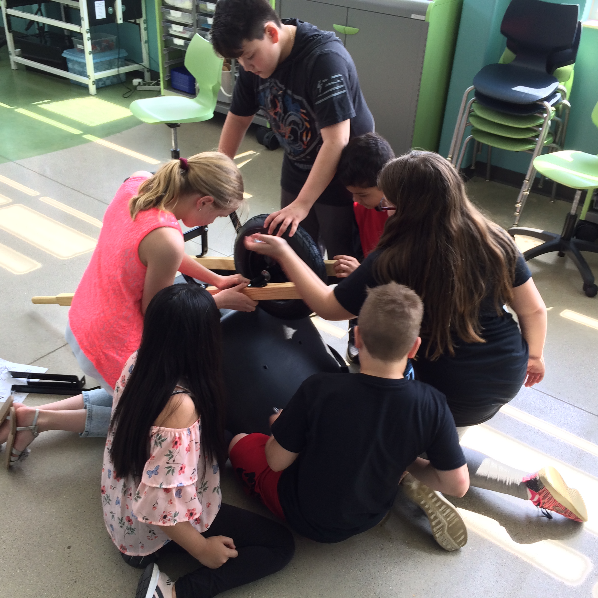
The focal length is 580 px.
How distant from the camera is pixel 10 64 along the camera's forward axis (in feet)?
19.0

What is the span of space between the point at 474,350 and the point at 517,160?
278 cm

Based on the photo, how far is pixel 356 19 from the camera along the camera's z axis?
145 inches

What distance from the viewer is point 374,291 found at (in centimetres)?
136

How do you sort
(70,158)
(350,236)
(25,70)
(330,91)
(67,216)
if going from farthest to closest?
(25,70), (70,158), (67,216), (350,236), (330,91)

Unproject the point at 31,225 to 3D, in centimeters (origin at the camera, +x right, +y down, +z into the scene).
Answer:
(-149, -41, 327)

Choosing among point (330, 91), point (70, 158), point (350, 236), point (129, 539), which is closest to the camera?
point (129, 539)

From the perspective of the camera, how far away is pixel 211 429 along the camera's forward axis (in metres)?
1.43

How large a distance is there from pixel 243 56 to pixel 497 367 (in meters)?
1.23

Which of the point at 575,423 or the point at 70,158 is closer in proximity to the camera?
the point at 575,423

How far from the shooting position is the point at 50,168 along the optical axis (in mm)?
3914

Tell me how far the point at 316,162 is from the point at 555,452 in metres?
1.31

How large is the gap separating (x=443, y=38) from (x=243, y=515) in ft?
10.4

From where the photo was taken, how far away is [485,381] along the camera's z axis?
1.64 m

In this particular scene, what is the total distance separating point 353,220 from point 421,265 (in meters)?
0.82

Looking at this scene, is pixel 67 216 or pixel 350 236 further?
pixel 67 216

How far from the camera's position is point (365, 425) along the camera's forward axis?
137cm

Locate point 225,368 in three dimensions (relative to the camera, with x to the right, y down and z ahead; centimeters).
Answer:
(-23, 22, 186)

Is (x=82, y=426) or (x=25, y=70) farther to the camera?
(x=25, y=70)

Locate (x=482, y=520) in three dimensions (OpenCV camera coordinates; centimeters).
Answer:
(57, 69, 181)

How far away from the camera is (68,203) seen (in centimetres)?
350

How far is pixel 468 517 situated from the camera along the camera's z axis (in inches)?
71.6

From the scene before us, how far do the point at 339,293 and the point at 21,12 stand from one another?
5.35m
